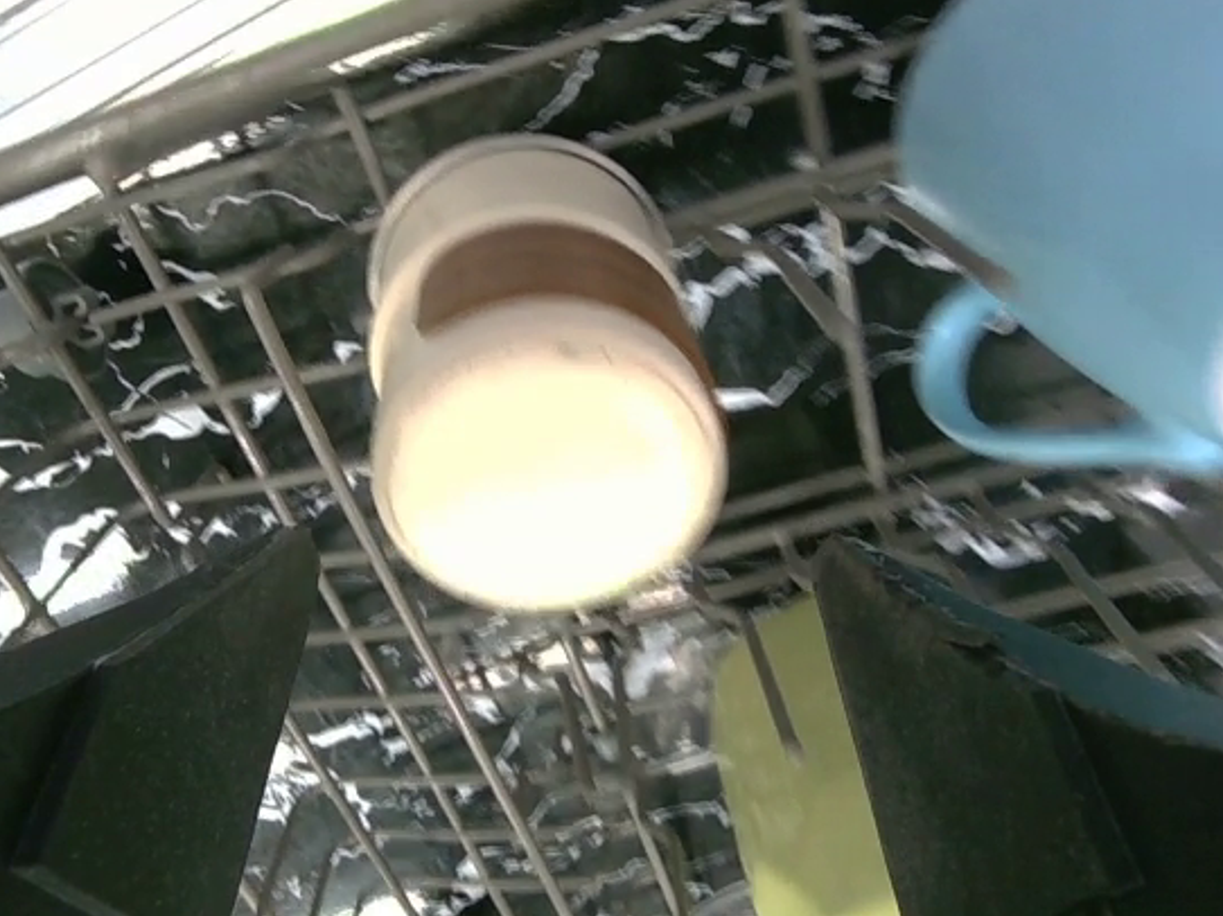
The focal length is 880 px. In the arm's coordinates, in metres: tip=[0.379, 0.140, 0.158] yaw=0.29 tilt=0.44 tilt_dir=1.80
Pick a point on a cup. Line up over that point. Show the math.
Cup: pixel (1097, 120)
Where the gripper would land: (564, 529)
Gap right in the image ≈ 0.094 m
Gap up in the image ≈ 0.069 m
Image right, in the arm's axes = (cos(yaw), sin(yaw)) = (cos(0.29), sin(0.29)) = (0.958, 0.286)
Image up, in the arm's axes = (-sin(yaw), cos(yaw)) = (-0.286, 0.958)
Move = gap right · image right + gap up · image up = 0.094 · (0.958, 0.286) + 0.069 · (-0.286, 0.958) = (0.070, 0.093) m
New position = tip + move = (0.379, 0.140) + (0.070, 0.093) = (0.449, 0.233) m
Distance to move = √(0.070² + 0.093²) = 0.116 m
Lined up already (within 0.02 m)? 0.116 ≥ 0.02, so no
